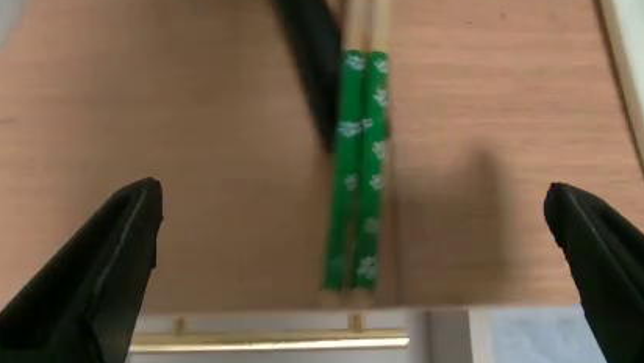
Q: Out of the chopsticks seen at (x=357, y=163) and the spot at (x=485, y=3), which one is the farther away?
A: spot at (x=485, y=3)
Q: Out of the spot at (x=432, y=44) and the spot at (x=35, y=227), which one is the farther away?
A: spot at (x=432, y=44)
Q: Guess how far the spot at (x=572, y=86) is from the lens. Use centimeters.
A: 21.4
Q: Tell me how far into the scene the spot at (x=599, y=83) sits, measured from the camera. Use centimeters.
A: 21.4
